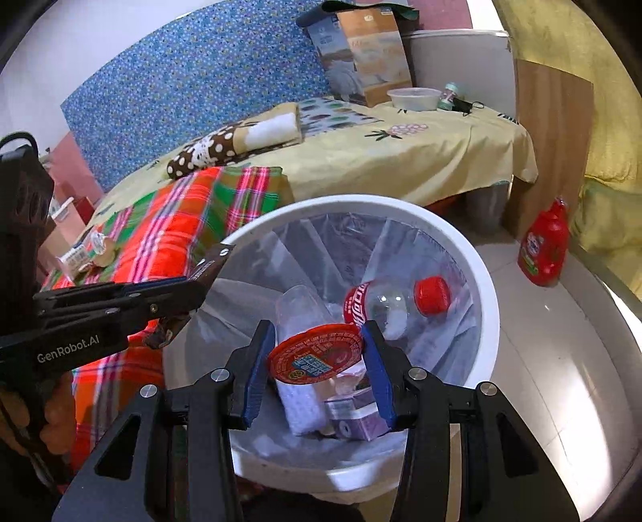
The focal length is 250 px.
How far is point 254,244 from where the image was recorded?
9.64 inches

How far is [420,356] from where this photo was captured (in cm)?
20.9

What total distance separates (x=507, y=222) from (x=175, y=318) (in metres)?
1.084

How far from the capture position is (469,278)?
0.144 metres

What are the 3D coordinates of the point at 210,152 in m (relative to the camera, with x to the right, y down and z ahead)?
(-0.326, -0.360, 0.674)

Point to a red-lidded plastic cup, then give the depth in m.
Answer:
[317,353], 0.104 m

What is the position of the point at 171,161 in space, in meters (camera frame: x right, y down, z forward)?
(-0.498, -0.367, 0.703)

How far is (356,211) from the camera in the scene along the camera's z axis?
235 millimetres

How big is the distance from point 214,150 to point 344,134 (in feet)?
1.317

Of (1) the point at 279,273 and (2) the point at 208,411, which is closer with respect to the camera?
(2) the point at 208,411

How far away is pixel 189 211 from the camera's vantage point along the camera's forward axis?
0.329 meters

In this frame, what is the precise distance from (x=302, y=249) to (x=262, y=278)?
5.4 centimetres

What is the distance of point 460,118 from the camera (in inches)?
23.24

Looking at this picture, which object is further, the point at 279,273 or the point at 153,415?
the point at 279,273

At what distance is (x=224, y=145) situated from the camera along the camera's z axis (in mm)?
661

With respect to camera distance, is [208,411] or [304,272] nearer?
[208,411]

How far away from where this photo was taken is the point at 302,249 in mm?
268

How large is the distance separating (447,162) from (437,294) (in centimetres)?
51.8
